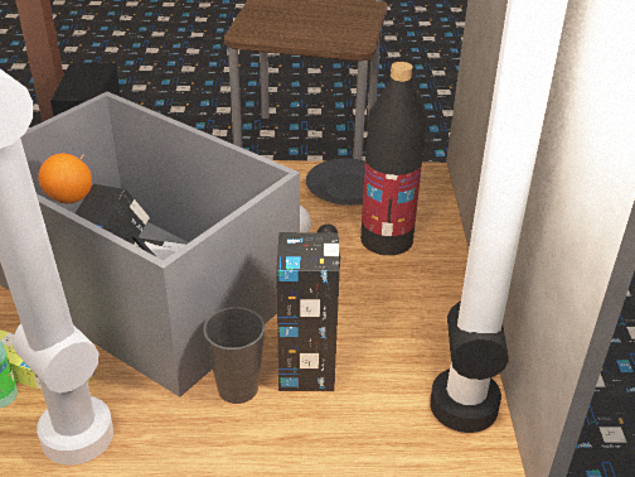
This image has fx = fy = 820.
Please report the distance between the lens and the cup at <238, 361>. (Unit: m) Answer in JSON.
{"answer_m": 1.013}
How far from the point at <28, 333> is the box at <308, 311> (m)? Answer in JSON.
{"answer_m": 0.323}
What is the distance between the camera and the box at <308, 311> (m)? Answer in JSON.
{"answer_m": 1.003}
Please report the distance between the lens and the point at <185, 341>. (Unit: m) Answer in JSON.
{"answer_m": 1.041}
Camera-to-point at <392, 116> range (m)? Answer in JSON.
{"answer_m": 1.187}
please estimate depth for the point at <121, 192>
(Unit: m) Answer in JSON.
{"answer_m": 1.147}
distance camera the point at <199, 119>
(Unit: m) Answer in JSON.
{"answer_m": 2.917}
